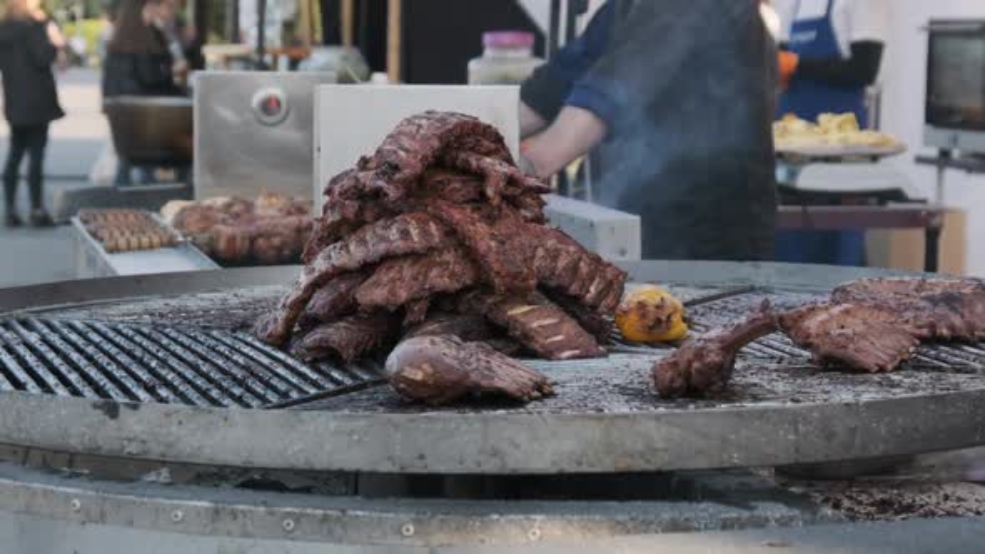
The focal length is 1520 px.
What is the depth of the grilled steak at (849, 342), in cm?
298.0
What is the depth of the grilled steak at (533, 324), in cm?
311.3
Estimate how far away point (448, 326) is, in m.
3.102
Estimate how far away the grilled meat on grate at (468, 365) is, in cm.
260.5
